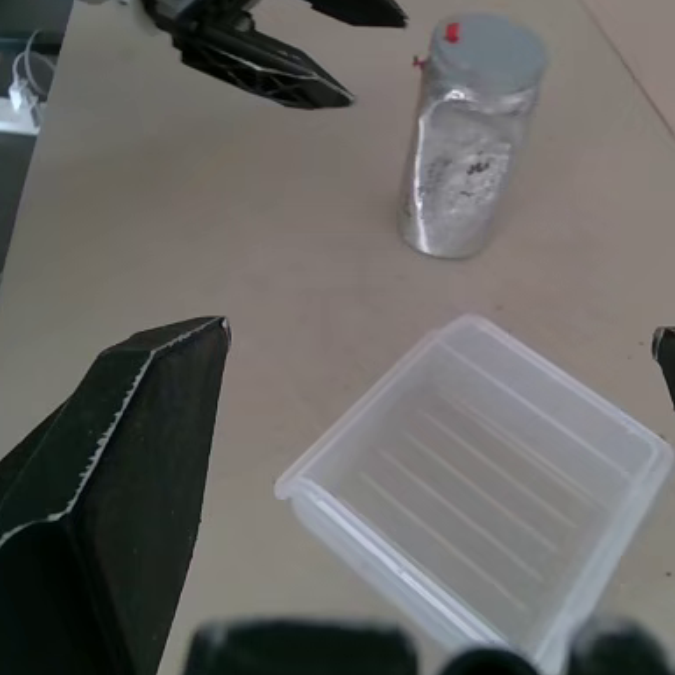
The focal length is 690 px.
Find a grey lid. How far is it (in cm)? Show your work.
Pixel: (479, 48)
Endpoints: (430, 45), (545, 58)
Size in pixels = √((545 - 430)² + (58 - 45)²) = 116 px
Actual size ≈ 5.0 cm
Depth = focal length × actual size / size in pixels = 690 × 5.0 / 116 = 29.7 cm
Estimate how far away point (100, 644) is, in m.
0.063
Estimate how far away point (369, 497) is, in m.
0.268
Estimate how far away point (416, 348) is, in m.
0.309
